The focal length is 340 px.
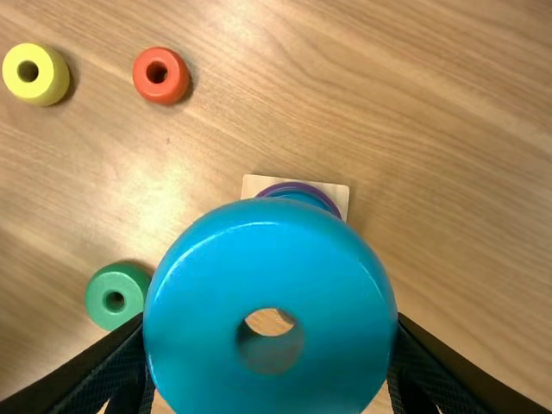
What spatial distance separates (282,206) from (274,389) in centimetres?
4.4

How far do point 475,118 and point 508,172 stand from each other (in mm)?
52

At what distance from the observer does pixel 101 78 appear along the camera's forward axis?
0.281m

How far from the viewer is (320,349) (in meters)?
0.078

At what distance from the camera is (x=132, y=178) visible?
0.285 meters

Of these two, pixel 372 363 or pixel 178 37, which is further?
pixel 178 37

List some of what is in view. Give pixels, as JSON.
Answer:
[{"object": "light blue ring", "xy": [269, 234]}]

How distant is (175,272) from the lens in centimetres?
7.4

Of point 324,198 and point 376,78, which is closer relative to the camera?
point 324,198

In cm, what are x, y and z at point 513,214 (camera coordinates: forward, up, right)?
(27.4, -0.5, 20.1)

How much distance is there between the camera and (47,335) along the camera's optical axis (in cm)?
29.9

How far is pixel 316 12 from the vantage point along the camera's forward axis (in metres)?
0.269

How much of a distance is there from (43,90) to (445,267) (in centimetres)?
35.8

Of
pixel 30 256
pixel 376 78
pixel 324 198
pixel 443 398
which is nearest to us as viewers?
pixel 443 398

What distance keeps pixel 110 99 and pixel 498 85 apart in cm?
32.0

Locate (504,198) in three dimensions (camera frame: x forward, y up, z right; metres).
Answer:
(0.273, 0.008, 0.193)

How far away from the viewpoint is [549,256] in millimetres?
275

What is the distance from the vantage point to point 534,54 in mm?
264
